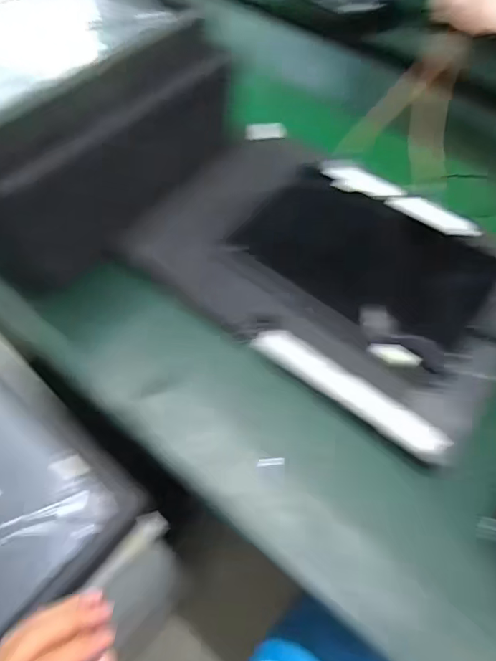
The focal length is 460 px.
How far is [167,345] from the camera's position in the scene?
0.448 meters

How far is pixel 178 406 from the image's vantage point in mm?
422

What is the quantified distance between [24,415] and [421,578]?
18.20 inches

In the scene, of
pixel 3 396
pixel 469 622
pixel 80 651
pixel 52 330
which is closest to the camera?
pixel 80 651

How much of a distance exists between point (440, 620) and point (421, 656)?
3.2cm

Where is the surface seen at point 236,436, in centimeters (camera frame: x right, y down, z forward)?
(-1.0, 9.5, 41.2)

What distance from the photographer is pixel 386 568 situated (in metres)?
0.395

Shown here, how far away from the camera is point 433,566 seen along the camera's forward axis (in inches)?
15.26

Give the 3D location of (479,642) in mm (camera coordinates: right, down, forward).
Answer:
(181, 244, 360)

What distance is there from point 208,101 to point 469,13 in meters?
0.437

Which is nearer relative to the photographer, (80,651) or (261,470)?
(80,651)

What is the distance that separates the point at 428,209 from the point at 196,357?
0.945ft

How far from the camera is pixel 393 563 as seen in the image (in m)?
0.395

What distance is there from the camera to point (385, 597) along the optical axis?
1.278 ft

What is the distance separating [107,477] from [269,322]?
0.215 m

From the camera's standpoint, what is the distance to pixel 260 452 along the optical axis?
1.342 ft

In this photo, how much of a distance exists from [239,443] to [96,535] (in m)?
0.156

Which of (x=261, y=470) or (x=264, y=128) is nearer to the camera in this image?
(x=261, y=470)

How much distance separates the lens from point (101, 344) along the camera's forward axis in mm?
447

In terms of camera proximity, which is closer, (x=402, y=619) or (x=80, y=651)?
(x=80, y=651)

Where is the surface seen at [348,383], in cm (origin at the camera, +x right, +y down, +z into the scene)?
(8.8, 4.7, 40.4)

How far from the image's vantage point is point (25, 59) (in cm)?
52.7

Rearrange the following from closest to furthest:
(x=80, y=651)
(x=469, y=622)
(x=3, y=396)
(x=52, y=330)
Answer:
(x=80, y=651) < (x=469, y=622) < (x=52, y=330) < (x=3, y=396)
